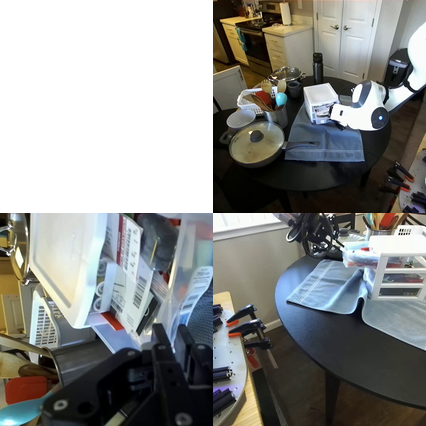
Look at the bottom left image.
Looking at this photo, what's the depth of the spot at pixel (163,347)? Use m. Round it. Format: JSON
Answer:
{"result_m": 0.12}
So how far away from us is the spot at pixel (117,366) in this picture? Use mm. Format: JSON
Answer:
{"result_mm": 108}
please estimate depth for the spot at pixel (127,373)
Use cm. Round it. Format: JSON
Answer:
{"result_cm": 11}
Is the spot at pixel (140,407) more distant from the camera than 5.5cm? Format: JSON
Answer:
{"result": true}
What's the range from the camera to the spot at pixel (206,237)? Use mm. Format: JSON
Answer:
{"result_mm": 163}
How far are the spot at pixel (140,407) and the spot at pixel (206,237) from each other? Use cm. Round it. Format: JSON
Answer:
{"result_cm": 14}
